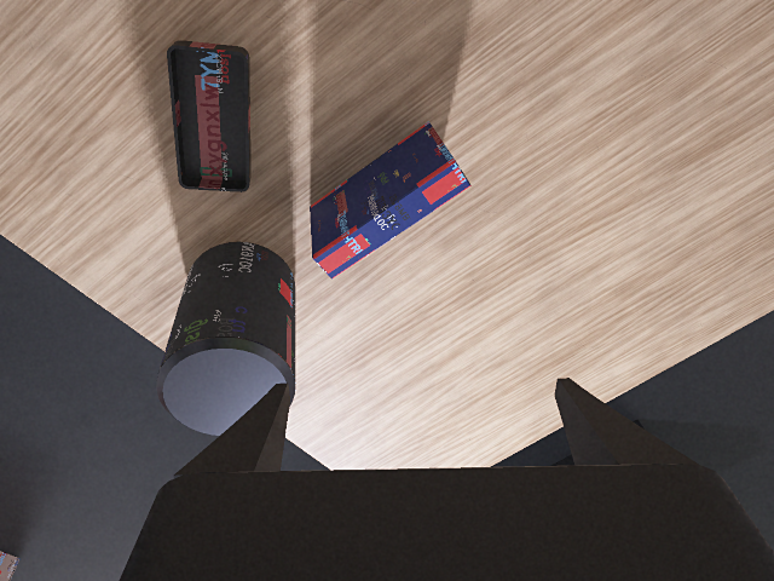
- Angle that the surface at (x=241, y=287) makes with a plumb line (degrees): 0
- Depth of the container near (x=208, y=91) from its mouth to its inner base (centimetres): 1.3
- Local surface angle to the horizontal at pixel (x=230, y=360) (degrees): 0
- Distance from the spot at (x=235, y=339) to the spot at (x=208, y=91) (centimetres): 14.4
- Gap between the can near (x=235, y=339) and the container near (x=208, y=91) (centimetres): 4.0
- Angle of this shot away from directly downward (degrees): 35
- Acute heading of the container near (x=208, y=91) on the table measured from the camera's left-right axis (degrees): 83
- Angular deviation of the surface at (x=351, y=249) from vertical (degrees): 90
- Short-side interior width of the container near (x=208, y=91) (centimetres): 3.8
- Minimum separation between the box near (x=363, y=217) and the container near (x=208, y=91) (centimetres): 4.1
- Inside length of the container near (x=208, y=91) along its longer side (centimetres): 7.7
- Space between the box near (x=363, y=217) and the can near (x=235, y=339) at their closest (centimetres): 3.8
